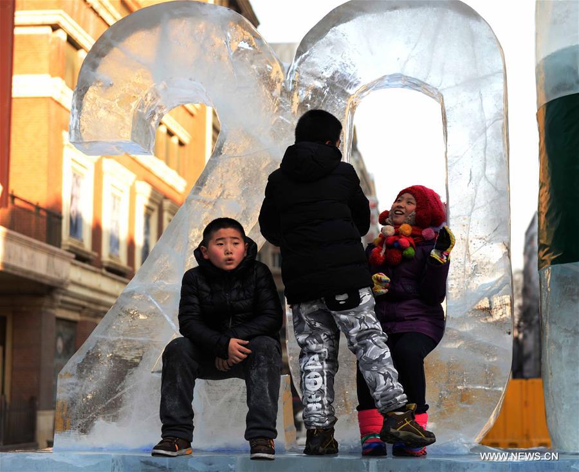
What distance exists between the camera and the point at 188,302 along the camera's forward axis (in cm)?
446

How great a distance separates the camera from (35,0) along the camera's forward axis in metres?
20.8

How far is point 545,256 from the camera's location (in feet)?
17.3

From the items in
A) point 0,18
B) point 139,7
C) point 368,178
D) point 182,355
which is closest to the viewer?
point 182,355

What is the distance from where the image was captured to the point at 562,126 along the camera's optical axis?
17.1ft

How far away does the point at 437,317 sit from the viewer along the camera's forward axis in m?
4.80

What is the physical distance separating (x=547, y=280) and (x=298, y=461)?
2.01 m

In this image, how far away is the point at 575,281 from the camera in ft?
16.6

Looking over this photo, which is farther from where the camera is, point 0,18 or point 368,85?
point 0,18

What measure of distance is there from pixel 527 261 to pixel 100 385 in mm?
64644

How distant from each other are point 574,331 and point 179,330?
222 cm

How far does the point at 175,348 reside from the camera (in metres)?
4.34

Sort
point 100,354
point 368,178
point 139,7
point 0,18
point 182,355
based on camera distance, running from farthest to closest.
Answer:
point 368,178 → point 139,7 → point 0,18 → point 100,354 → point 182,355

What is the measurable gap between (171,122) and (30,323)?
11.8m

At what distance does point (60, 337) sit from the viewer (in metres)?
21.5

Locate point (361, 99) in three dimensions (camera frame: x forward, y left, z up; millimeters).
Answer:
(5434, -440, 838)

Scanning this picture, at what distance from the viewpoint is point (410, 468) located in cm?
406

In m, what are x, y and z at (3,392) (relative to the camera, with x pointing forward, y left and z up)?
(19.80, 6.39, -3.50)

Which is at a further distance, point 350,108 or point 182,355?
point 350,108

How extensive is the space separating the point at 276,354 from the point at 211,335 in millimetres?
328

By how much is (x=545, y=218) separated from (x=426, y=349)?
4.07 ft

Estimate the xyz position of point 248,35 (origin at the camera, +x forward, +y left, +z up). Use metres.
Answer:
(5.49, 0.25, 1.25)
